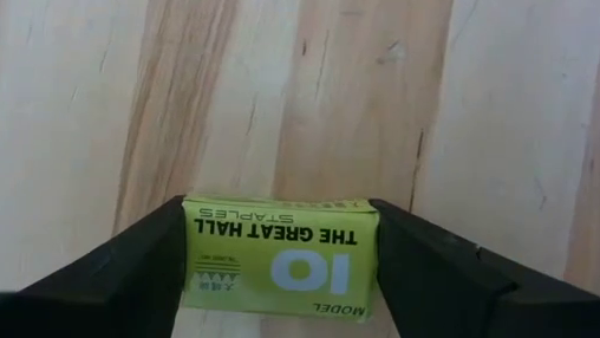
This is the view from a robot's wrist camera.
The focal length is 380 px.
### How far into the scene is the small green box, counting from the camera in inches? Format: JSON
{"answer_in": 3.6}

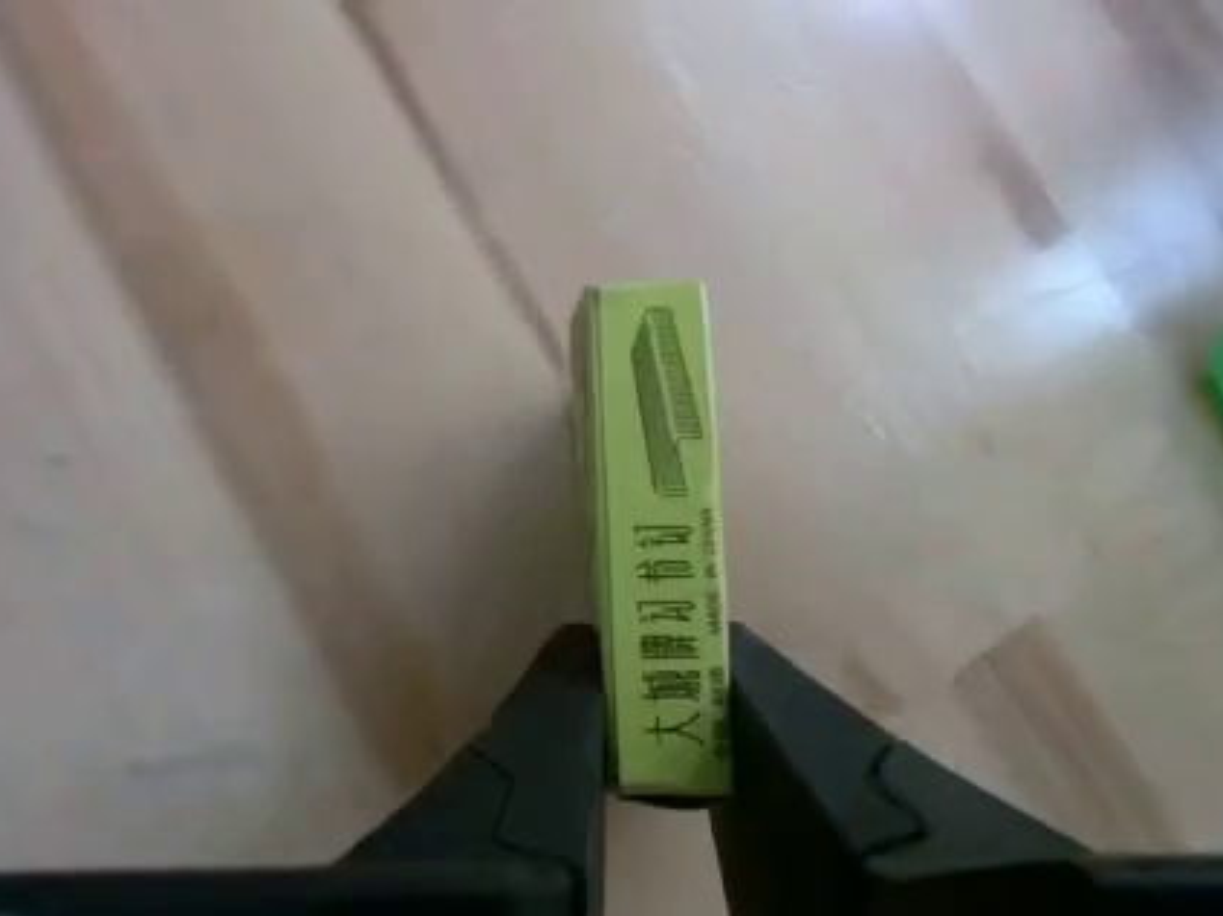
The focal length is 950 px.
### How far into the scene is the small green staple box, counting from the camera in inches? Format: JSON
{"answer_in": 3.7}

